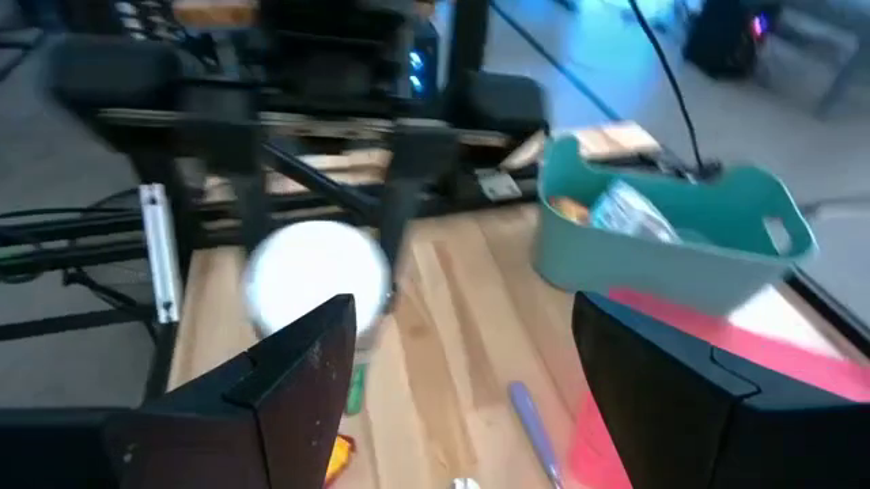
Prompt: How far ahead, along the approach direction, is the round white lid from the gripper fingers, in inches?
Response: ~1.7 inches

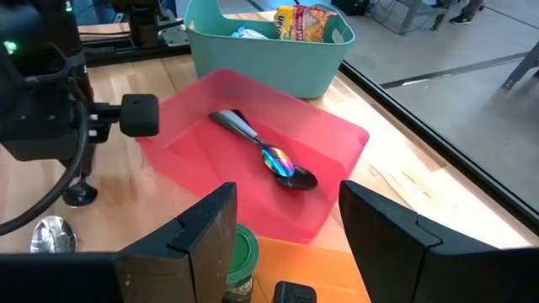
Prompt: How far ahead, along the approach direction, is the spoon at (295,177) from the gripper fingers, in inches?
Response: ~8.6 inches

